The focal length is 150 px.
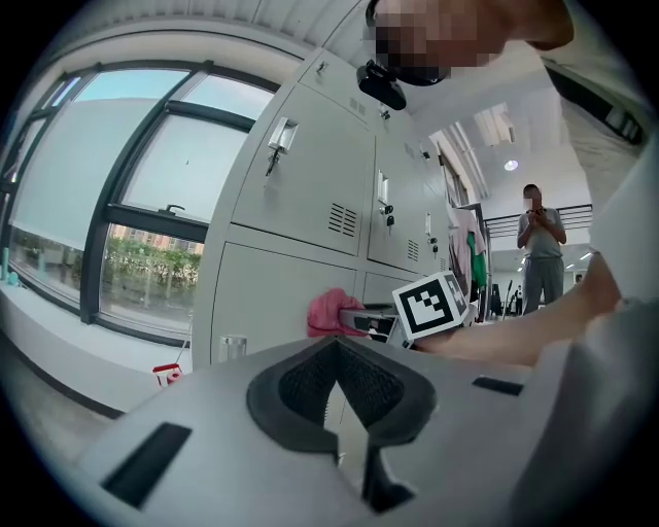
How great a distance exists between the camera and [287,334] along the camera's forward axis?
0.855 ft

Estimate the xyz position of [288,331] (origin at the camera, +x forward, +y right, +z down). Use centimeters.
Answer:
(26.2, -7.8, 12.6)

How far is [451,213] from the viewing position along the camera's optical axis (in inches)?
49.28

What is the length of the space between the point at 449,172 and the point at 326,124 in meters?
5.660

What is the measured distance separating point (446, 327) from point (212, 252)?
330 millimetres

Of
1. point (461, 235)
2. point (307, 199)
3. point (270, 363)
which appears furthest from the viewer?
point (461, 235)

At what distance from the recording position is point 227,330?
0.681 feet

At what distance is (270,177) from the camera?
251 mm

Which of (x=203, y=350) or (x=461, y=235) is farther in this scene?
(x=461, y=235)

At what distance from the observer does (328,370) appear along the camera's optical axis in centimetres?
9.2

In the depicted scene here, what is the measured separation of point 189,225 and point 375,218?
933mm

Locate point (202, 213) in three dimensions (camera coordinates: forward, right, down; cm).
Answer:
(71.4, -73.8, -27.9)

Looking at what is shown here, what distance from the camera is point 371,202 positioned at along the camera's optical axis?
15.16 inches

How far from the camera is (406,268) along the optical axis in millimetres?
459

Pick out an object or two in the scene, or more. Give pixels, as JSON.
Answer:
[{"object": "tall window", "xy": [113, 206]}]

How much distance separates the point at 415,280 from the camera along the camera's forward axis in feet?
1.603

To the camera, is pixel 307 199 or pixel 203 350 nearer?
pixel 203 350

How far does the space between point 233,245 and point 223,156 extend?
3.240ft
